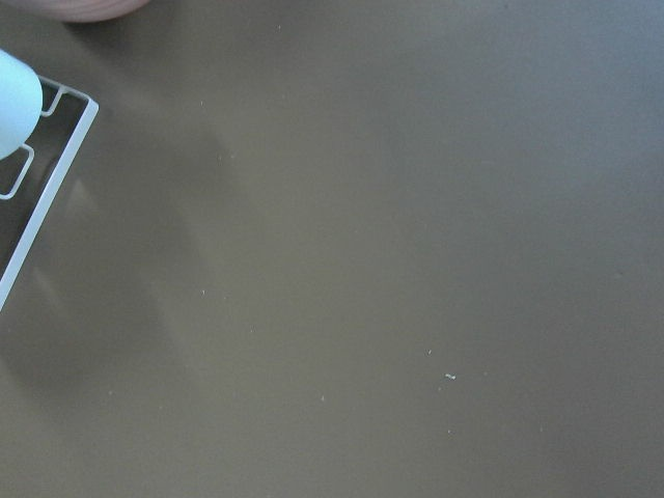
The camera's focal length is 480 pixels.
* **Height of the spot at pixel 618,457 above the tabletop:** 0.000 meters
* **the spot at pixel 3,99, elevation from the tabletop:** 0.097 meters
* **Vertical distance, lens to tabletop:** 0.355 meters
